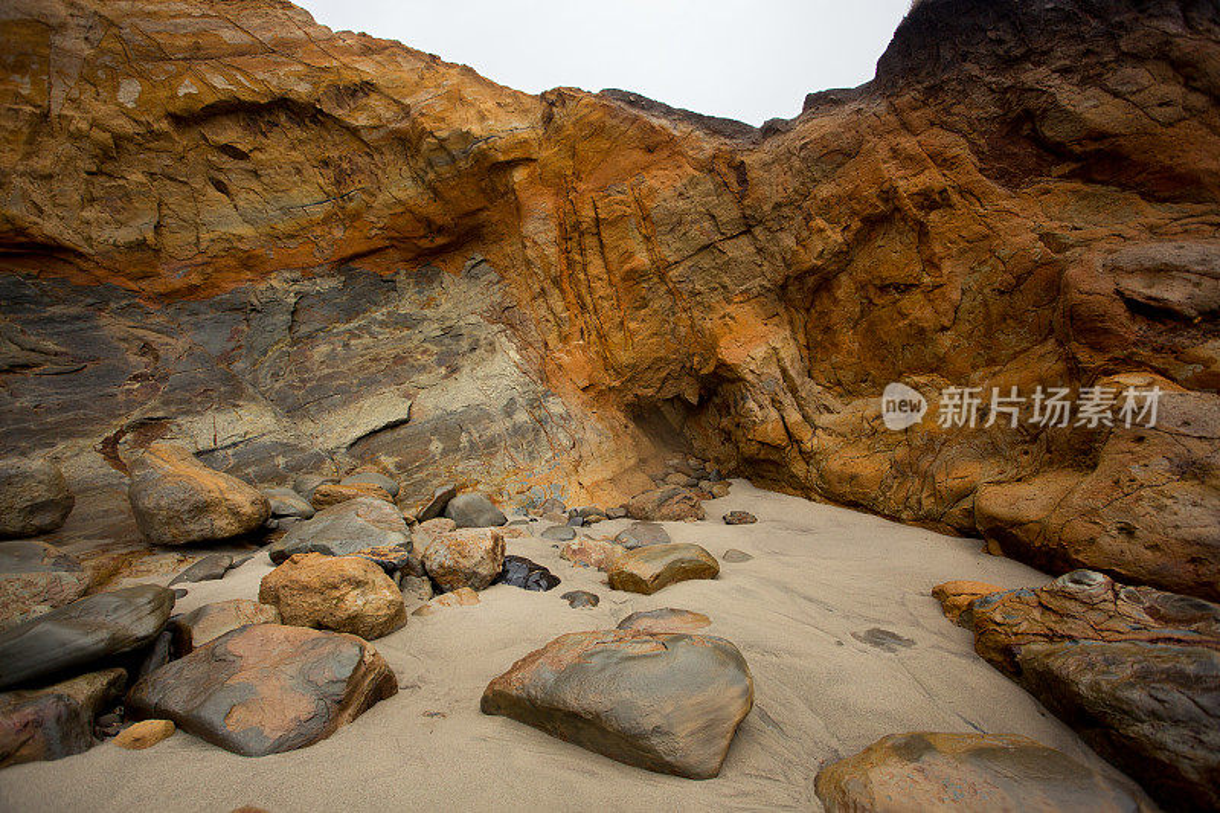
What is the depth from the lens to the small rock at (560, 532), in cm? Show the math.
Edge pixels: (540, 534), (576, 534)
Actual size across the view ≈ 34.0 cm
Apparent size = 576 − 540 = 36 px
Focal length ≈ 490 px
Depth = focal length × actual size / apparent size = 490 × 34.0 / 36 = 462.8 cm
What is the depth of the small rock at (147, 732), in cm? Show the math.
Edge pixels: (112, 743), (175, 726)
Actual size across the view ≈ 22.2 cm
Apparent size = √((175 − 112)² + (743 − 726)²) = 65 px
Depth = focal length × actual size / apparent size = 490 × 22.2 / 65 = 167.4 cm
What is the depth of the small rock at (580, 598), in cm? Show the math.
Edge pixels: (561, 598), (599, 598)
Actual size across the view ≈ 23.8 cm
Apparent size = 599 − 561 = 38 px
Depth = focal length × actual size / apparent size = 490 × 23.8 / 38 = 306.9 cm
